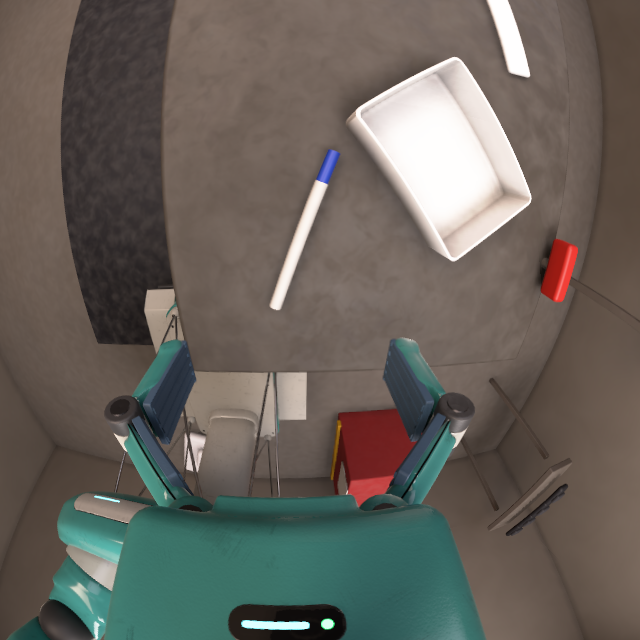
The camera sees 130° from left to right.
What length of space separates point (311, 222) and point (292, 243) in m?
0.03

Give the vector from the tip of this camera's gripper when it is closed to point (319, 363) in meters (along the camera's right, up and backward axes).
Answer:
(0.014, -0.048, -0.299)

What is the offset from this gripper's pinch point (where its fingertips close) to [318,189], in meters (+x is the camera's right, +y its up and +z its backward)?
(0.013, 0.167, -0.163)

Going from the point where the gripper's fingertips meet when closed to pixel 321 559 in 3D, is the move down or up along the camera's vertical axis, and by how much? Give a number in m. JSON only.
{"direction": "down", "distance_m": 0.023}

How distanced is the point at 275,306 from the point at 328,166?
186 mm

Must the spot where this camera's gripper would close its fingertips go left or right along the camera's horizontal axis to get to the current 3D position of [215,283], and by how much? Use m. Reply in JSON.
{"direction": "left", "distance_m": 0.124}

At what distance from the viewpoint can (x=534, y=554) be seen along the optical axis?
862 mm

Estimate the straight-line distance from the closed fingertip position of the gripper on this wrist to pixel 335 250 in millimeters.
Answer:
244

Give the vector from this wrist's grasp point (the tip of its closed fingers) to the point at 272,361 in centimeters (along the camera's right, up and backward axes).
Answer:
(-5.7, -4.4, -29.0)

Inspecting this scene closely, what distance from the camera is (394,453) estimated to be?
1.01 meters

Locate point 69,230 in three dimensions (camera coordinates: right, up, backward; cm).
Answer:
(-92.2, 33.0, -71.5)

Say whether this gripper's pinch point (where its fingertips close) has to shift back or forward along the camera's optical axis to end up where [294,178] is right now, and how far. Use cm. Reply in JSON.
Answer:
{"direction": "forward", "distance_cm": 16.9}

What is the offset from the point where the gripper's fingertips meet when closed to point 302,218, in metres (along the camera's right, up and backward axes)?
(-0.005, 0.138, -0.181)

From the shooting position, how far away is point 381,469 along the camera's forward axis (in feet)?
3.11

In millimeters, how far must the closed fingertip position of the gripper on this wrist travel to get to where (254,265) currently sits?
244

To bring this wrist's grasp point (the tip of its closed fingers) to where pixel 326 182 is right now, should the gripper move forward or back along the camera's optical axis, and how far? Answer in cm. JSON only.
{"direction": "forward", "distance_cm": 16.2}

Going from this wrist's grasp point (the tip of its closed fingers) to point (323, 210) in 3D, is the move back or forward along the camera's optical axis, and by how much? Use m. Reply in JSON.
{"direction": "forward", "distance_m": 0.190}

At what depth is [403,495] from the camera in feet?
0.23

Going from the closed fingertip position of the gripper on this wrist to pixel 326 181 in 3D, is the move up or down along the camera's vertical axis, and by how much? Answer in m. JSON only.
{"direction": "up", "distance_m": 0.177}
